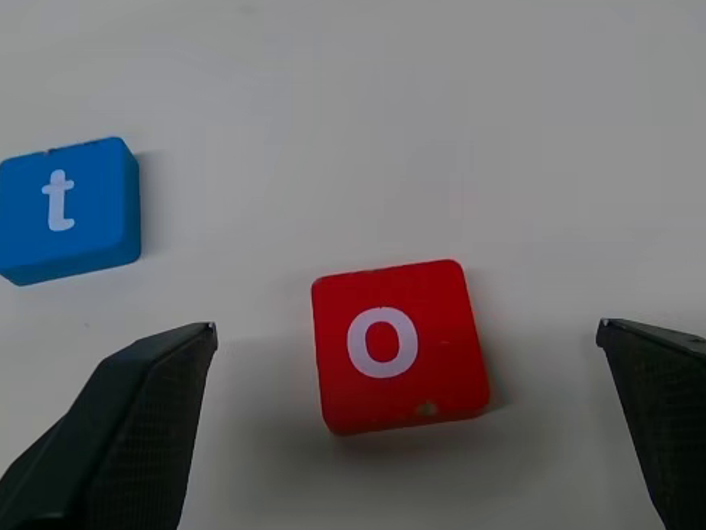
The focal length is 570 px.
> Is the spot at (177, 270) less than 6.5 cm from the camera? True or false?
False.
> Estimate the camera's range to the spot at (531, 478). [centimetres] Number only.
11.1
> The spot at (429, 297) is how far from the camera in centimetres? Number only.
12.0
> What depth does the camera see the spot at (410, 420) at in centimetres? Number only.
11.1
> Give me the range from the camera to the spot at (281, 369). [centimetres] Number only.
12.8
> Estimate the camera's range to the spot at (663, 426). [centimetres] Number only.
8.2
> Find the distance between the spot at (387, 343) and the camera. [centimetres] Number only.
11.6
